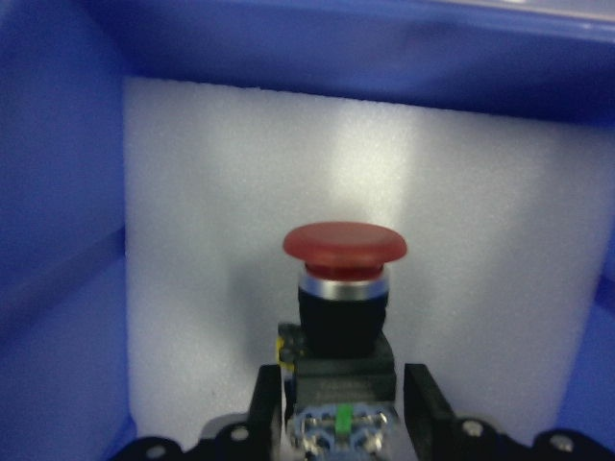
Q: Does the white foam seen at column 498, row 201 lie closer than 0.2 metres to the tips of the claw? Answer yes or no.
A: Yes.
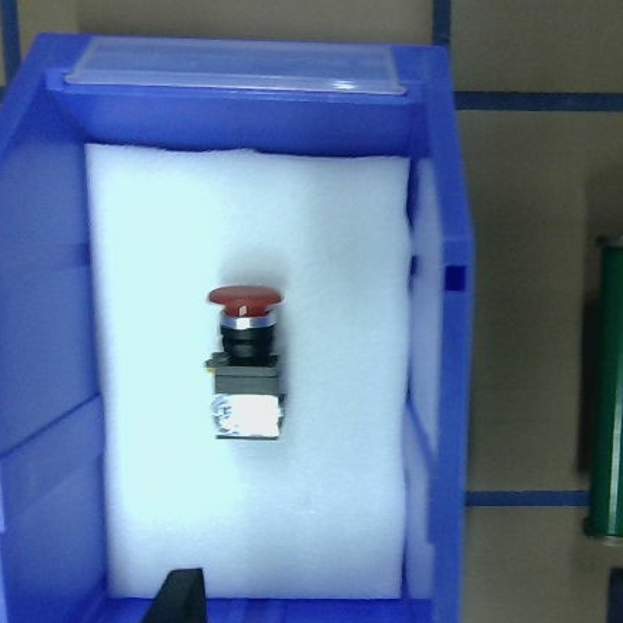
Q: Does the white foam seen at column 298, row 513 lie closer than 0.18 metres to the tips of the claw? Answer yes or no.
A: No.
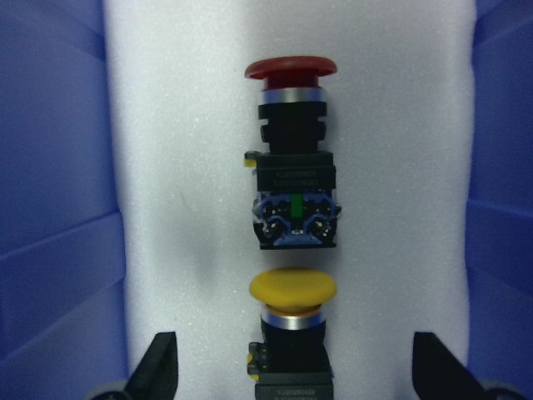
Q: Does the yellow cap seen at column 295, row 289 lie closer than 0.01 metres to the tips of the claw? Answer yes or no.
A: No.
